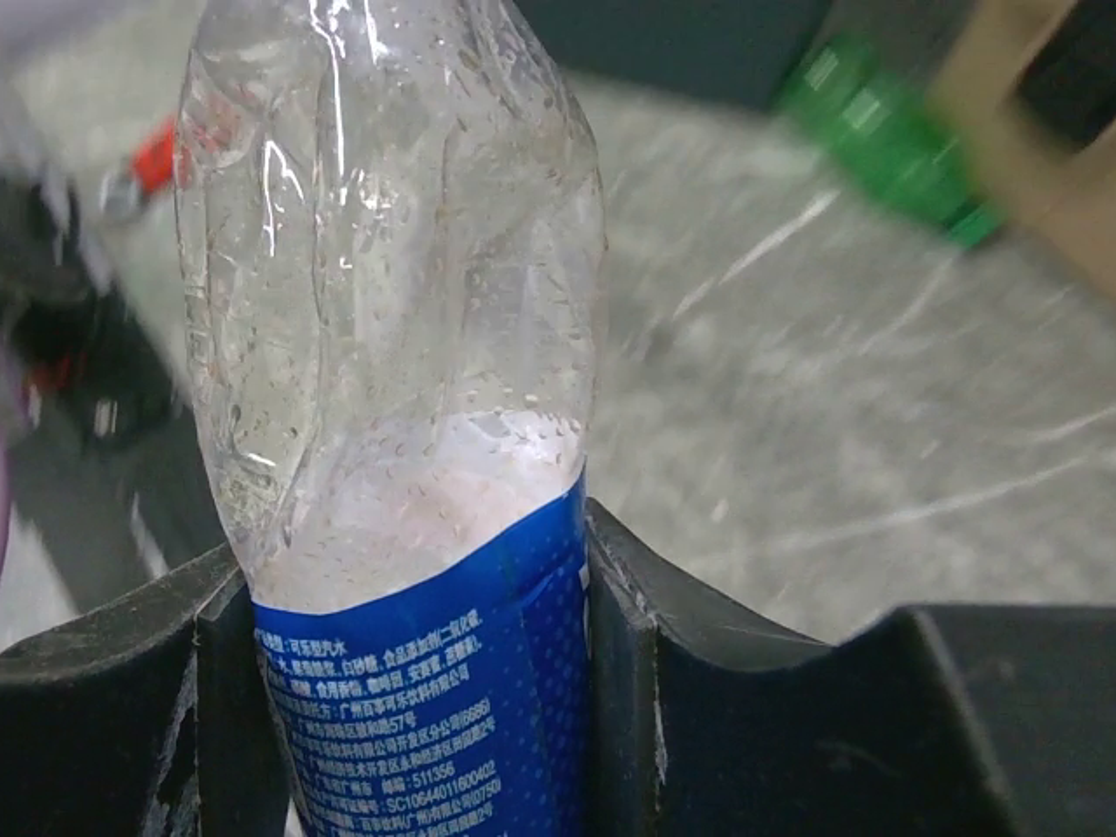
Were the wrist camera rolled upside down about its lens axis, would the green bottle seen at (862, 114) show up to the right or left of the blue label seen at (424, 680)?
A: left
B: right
A
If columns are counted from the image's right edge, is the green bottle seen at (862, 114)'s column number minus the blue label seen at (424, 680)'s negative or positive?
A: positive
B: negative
B
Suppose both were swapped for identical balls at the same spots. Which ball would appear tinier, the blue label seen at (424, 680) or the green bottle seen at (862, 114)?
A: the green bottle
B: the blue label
A
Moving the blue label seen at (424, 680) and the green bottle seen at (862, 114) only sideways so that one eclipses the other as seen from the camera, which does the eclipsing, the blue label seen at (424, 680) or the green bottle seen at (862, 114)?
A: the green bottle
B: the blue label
B
